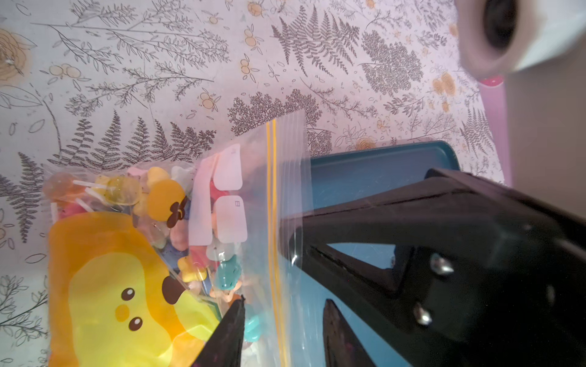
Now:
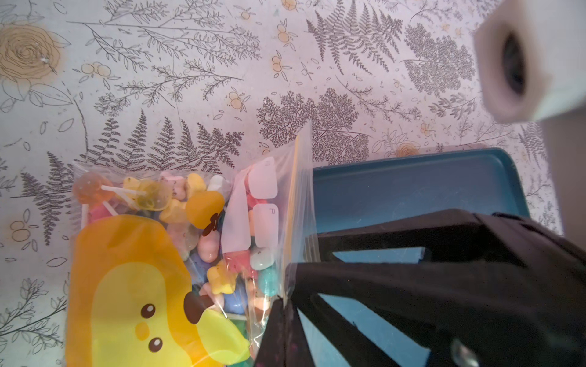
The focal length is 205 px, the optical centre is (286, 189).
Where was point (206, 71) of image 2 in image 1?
[177, 73]
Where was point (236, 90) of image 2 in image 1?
[207, 91]
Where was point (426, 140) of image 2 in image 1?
[382, 135]
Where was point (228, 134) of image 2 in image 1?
[201, 132]
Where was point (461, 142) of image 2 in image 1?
[411, 136]
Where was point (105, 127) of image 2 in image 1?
[78, 127]
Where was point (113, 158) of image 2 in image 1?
[88, 157]
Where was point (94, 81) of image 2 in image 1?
[64, 83]
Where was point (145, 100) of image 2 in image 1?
[118, 101]
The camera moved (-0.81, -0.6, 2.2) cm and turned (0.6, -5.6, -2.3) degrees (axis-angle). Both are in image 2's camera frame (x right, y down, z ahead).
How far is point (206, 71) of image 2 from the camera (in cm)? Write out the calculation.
Match in image 1: (177, 73)
Lens distortion: small, but non-square pixels can throw off triangulation
Depth: about 19.0 cm
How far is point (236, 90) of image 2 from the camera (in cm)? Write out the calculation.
Match in image 1: (207, 91)
Lens distortion: small, but non-square pixels can throw off triangulation
Depth: about 19.7 cm
